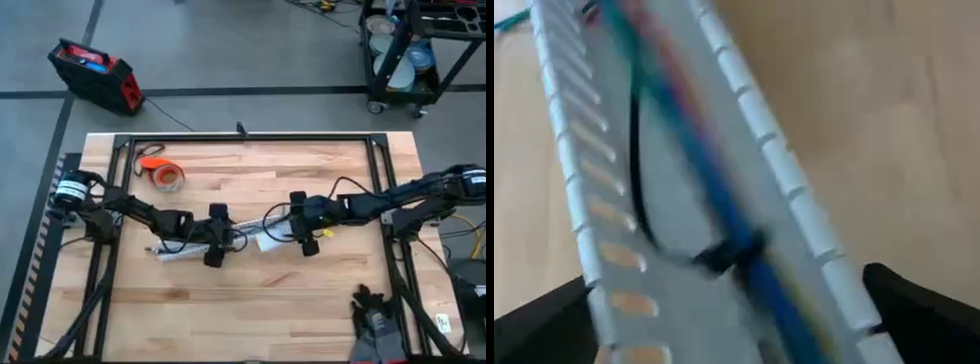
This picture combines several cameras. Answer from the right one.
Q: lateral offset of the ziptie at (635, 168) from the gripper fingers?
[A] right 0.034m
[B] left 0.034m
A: [B]
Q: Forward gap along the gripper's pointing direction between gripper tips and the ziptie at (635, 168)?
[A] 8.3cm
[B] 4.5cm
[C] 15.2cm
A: [B]
